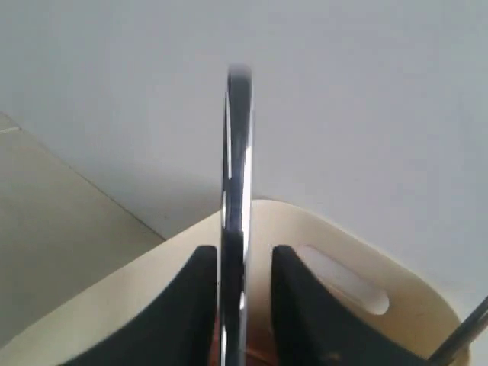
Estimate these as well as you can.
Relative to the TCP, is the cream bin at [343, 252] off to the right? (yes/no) yes
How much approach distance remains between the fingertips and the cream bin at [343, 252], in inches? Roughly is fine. The forward offset of the cream bin at [343, 252] from the gripper's fingertips along the tool axis is 6in.
